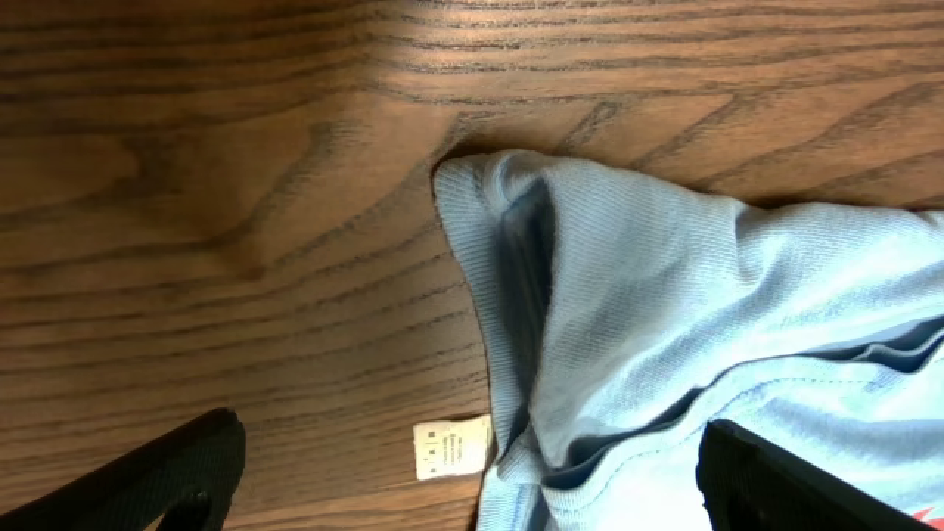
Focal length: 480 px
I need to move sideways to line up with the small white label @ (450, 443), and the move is 0.007 meters left.
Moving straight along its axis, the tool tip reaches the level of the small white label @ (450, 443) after 0.043 meters.
